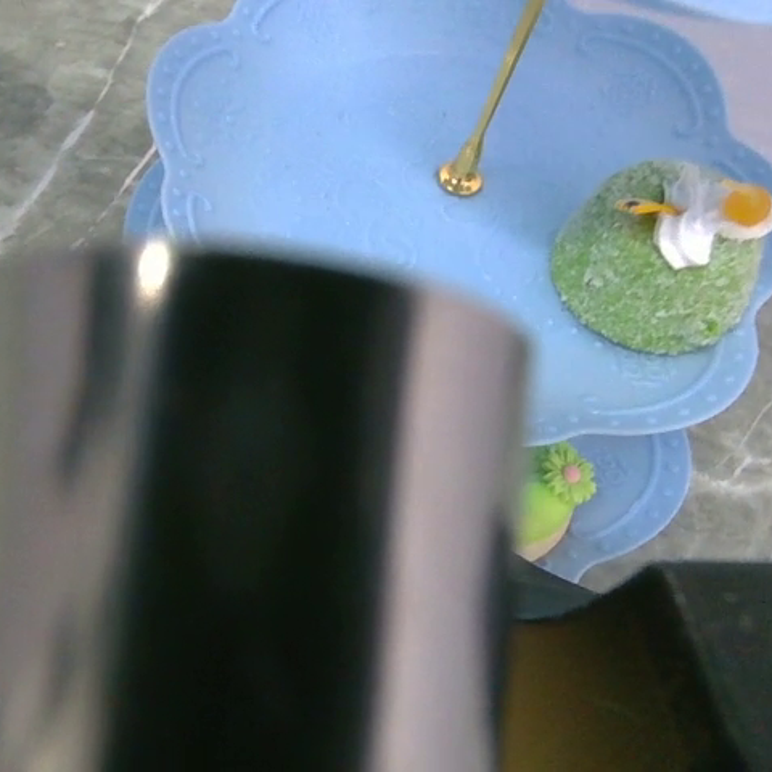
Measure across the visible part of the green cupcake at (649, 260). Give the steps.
Real span ≈ 5.2 cm
Opposite edges: (589, 201), (723, 333)
Span in pixels = √((723 − 589)² + (333 − 201)²) = 188 px
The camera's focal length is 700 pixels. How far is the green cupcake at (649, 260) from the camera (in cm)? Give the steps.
Distance = focal length × real span ÷ span in pixels = 700 × 5.2 ÷ 188 = 19.4 cm
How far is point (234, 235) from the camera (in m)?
0.20
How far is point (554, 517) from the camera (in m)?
0.25
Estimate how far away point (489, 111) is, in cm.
20.3
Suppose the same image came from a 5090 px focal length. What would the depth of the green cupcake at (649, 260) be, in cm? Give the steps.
Distance = focal length × real span ÷ span in pixels = 5090 × 5.2 ÷ 188 = 140.8 cm
